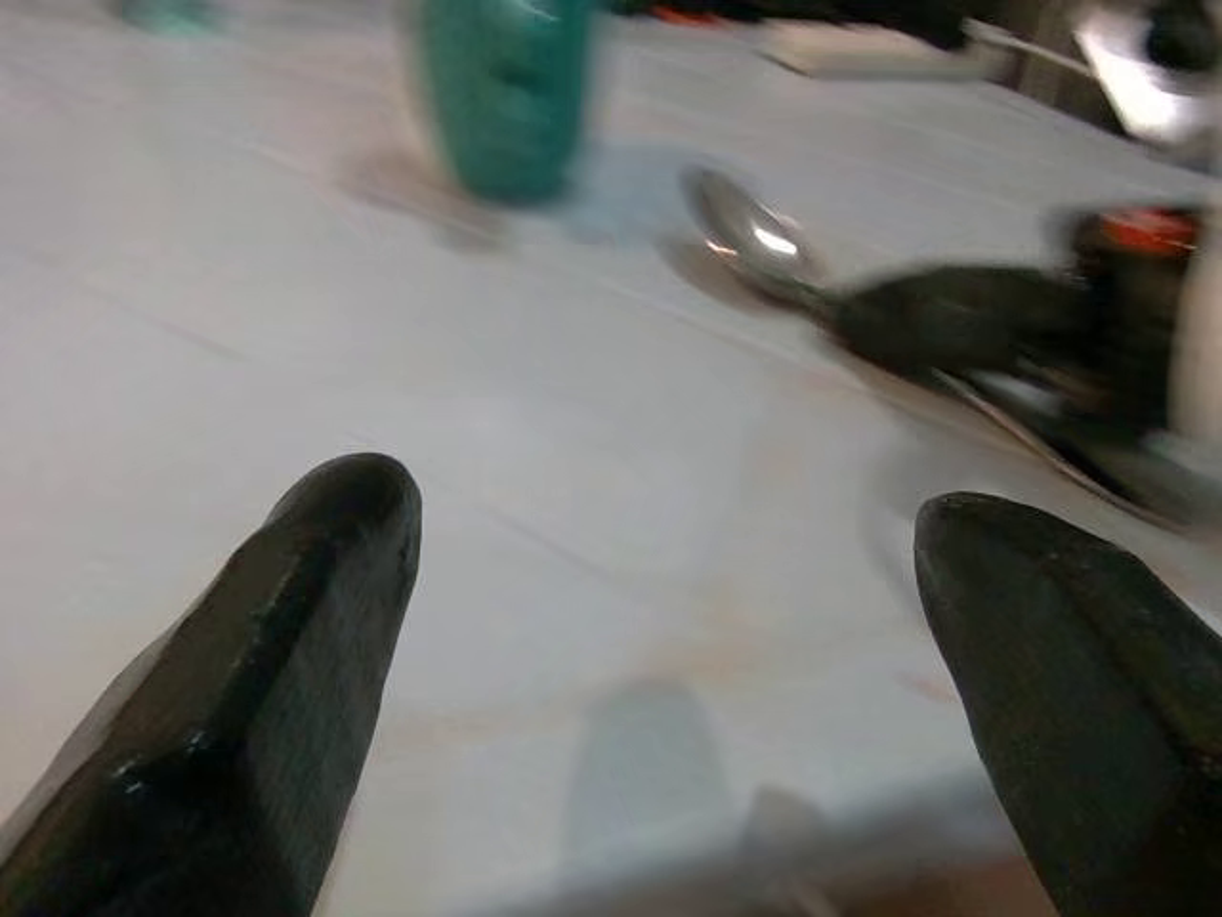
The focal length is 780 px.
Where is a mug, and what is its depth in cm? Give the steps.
Position in the image: (501, 94)
Edge pixels: (426, 104), (583, 104)
Size in the image = 583 - 426 = 157 px
True size ≈ 5.7 cm
Distance = focal length · true size / size in the image = 780 · 5.7 / 157 = 28.3 cm
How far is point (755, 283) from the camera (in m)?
0.264
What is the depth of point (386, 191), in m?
0.311
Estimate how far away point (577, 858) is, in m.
0.122
